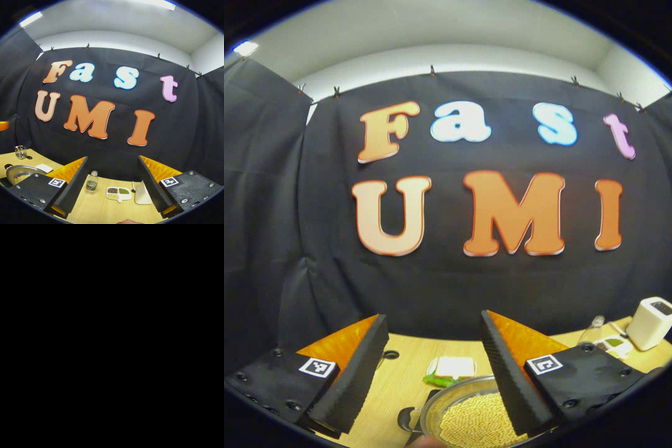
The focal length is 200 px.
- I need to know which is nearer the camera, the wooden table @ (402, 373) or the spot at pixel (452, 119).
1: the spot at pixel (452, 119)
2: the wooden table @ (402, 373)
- 2
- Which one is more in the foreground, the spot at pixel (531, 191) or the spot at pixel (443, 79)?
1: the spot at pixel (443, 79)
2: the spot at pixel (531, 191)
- 2
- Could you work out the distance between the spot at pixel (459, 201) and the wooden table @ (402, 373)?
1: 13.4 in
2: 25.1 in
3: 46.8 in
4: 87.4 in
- 2
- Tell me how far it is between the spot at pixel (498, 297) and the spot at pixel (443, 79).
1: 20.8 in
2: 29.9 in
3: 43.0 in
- 3
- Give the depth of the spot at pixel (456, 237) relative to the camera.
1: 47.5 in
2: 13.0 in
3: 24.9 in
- 3
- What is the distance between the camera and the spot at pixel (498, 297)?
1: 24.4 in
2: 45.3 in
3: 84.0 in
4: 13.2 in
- 1
